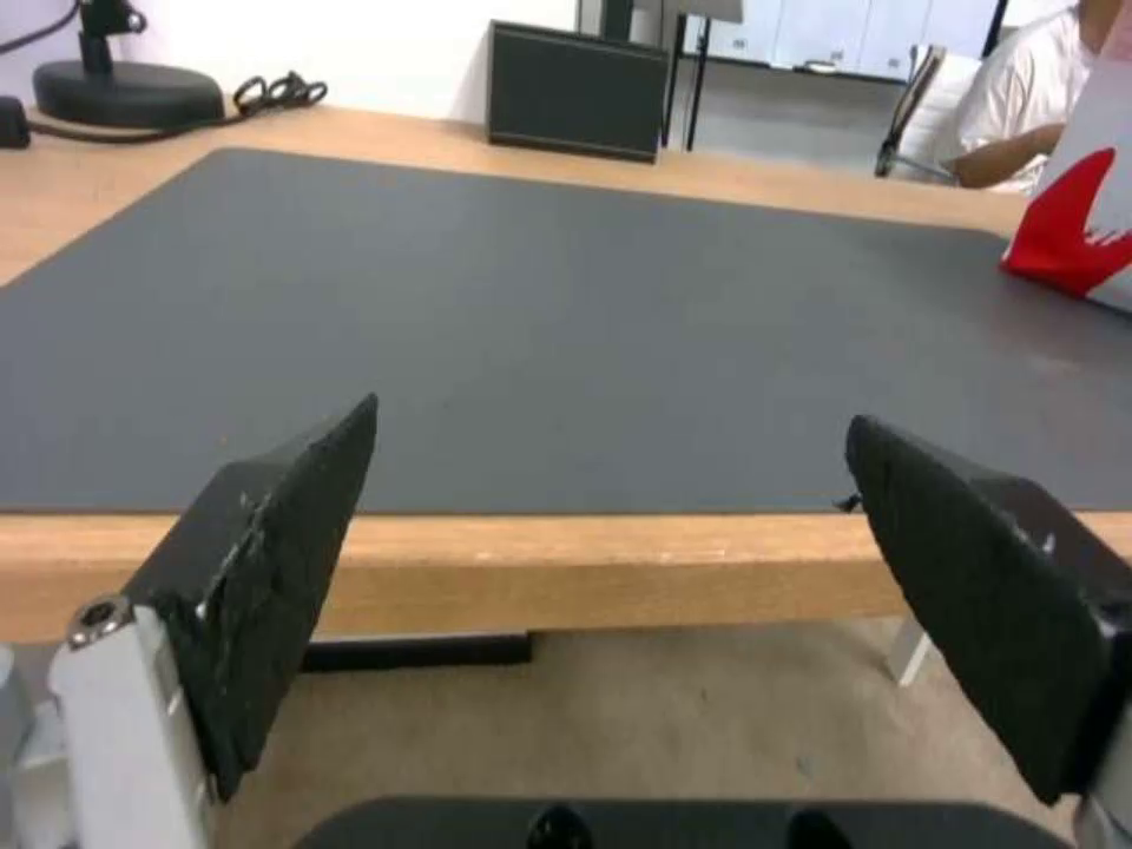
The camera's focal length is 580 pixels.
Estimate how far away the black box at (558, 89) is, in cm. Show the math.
Real span ≈ 19.7 cm
Endpoints: (489, 81), (662, 102)
Span in the image = √((662 - 489)² + (102 - 81)²) = 174 px
Depth = focal length × real span / span in the image = 580 × 19.7 / 174 = 65.7 cm
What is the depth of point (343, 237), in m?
0.366
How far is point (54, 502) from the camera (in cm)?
17.4
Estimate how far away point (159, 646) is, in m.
0.068
